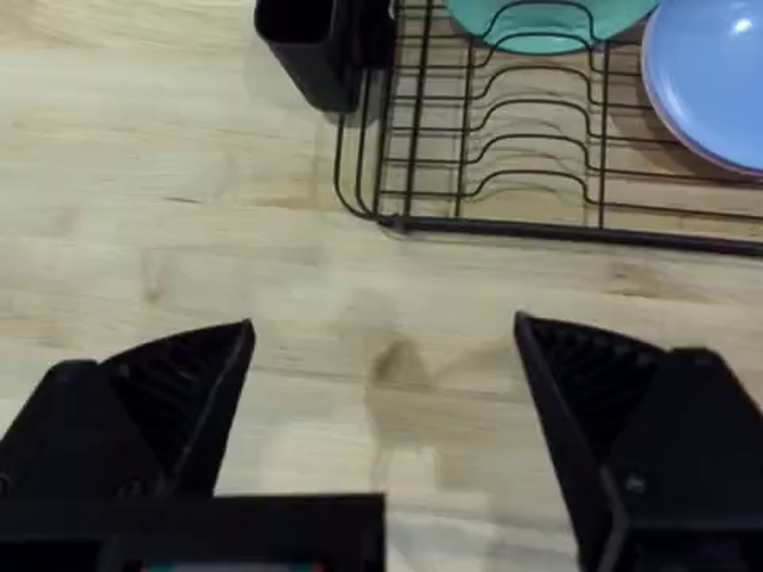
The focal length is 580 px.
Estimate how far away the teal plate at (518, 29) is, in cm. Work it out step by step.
True size ≈ 13.0 cm
Edge pixels: (461, 27), (630, 27)
Size in pixels = 630 - 461 = 169 px
Distance from the camera = focal length * true size / size in pixels = 580 * 13.0 / 169 = 44.6 cm
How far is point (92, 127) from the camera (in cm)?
51.9
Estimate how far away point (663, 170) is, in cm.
46.4
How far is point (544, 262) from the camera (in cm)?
46.1
